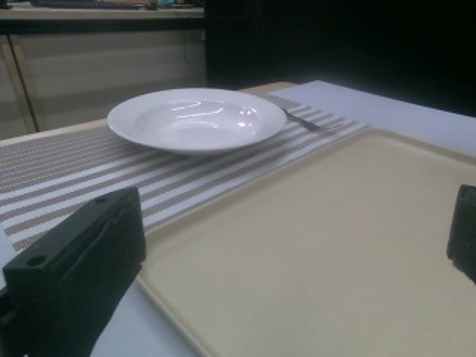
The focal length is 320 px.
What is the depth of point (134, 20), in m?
1.098
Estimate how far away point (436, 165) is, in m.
0.383
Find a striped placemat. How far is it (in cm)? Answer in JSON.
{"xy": [36, 168], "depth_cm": 32.9}
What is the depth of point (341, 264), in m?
0.235
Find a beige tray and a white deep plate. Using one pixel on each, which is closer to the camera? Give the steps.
Beige tray: pixel (335, 246), depth ≈ 25.1 cm
White deep plate: pixel (198, 118), depth ≈ 45.5 cm
Depths: 25.1 < 45.5
Closer to the camera: beige tray
